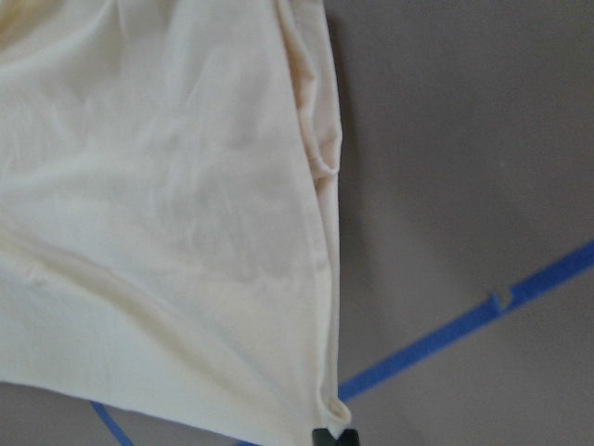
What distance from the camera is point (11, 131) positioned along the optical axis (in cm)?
28.0

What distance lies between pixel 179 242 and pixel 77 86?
11.4 centimetres

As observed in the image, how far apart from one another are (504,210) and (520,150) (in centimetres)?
2.8

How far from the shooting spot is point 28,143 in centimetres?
28.0

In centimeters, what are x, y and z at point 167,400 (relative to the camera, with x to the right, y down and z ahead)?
(-8.3, 11.4, 27.3)

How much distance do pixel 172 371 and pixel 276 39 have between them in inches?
7.92

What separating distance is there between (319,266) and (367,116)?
0.251 ft

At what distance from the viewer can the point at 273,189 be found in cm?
21.5

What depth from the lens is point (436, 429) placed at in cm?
23.0

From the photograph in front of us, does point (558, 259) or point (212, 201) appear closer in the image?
point (558, 259)

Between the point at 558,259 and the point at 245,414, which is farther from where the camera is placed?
the point at 245,414

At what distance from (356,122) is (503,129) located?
2.62 inches

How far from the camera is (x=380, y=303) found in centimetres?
22.7

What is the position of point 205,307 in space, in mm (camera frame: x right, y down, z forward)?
(-52, 48, 243)

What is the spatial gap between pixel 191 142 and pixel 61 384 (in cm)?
21.6

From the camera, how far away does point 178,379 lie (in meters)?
0.264

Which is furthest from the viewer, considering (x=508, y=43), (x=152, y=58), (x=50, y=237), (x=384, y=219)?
(x=50, y=237)

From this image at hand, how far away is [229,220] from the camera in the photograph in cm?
22.8

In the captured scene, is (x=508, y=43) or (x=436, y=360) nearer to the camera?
(x=508, y=43)

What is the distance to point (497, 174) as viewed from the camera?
0.196 m

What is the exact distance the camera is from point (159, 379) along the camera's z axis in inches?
10.74

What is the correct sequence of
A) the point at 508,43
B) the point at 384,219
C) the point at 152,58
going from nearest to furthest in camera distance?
the point at 508,43
the point at 384,219
the point at 152,58

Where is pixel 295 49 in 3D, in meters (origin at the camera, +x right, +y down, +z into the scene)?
(-0.001, -0.081, 0.204)
